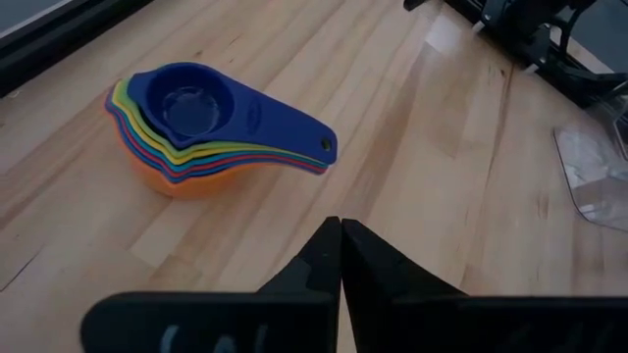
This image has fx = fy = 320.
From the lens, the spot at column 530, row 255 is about 34.4 cm away.
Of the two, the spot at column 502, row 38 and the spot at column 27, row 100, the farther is the spot at column 502, row 38.
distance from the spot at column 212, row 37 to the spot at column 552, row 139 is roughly 46.6 cm
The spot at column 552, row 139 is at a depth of 44.7 cm.
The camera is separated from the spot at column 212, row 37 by 30.1 cm.
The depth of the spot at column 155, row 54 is 27.2 cm.
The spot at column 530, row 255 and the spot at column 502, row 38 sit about 32.7 cm from each other.
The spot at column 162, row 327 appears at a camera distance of 3.4 cm.
